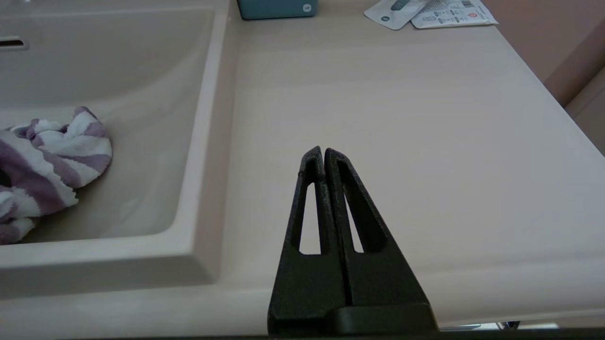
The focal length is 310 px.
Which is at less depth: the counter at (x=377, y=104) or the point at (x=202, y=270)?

the point at (x=202, y=270)

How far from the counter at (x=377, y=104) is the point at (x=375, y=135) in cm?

approx. 4.8 cm

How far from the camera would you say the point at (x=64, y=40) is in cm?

approx. 39.2 cm

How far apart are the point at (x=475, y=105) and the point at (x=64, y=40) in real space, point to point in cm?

approx. 52.5 cm

